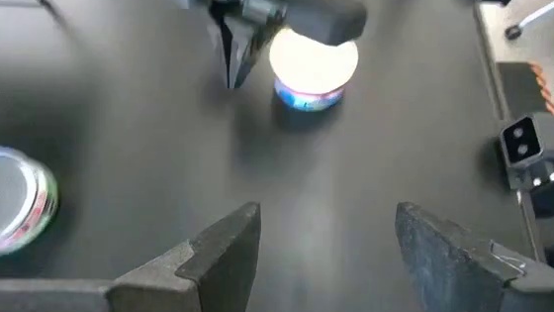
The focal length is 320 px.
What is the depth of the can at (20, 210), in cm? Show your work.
True size ≈ 8.2 cm
Edges: (20, 152), (20, 248)
Size in pixels = 248 - 152 = 96 px
Distance from the camera = focal length × true size / size in pixels = 320 × 8.2 / 96 = 27.3 cm
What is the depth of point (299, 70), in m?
0.307
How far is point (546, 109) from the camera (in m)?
1.292
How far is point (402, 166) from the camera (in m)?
0.328
